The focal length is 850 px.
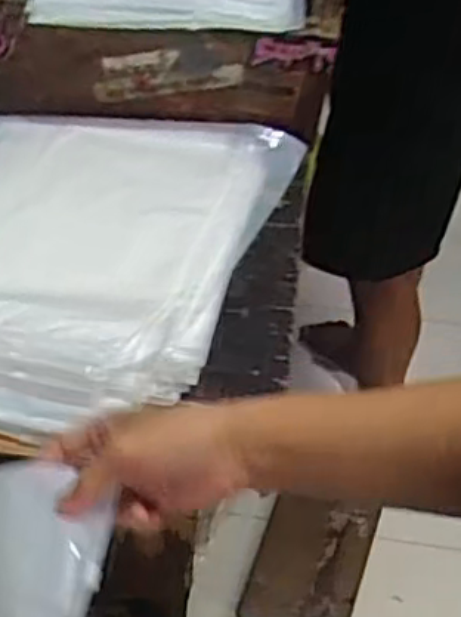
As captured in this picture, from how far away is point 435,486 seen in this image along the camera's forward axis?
50.2cm

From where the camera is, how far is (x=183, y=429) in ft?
1.61

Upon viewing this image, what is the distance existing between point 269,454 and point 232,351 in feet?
1.21

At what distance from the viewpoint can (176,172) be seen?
1040 mm

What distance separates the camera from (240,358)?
0.86m

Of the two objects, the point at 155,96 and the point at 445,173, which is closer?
the point at 155,96

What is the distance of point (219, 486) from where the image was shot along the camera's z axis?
497 mm

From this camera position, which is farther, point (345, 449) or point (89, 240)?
point (89, 240)

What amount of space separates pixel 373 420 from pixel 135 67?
682 millimetres

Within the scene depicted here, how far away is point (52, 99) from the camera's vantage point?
3.585ft

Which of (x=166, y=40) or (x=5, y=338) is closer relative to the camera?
(x=5, y=338)

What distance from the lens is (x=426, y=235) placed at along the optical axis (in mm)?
1415

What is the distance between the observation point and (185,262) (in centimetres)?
95.0

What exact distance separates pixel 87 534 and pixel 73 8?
2.318ft

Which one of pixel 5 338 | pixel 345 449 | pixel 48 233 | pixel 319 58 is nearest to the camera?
pixel 345 449

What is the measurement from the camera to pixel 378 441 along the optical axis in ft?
1.63

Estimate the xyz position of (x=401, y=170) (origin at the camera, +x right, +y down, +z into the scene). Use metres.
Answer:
(0.233, -0.185, 1.265)

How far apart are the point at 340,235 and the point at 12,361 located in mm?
676

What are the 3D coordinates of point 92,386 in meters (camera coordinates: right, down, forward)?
(-0.127, 0.072, 0.773)

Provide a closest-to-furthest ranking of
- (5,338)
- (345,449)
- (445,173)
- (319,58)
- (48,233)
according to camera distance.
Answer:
(345,449) < (5,338) < (48,233) < (319,58) < (445,173)

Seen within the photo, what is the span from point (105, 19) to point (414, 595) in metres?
1.04

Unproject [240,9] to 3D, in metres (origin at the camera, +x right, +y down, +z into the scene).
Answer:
(0.006, -0.330, 1.024)

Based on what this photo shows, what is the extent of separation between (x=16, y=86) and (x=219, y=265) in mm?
365
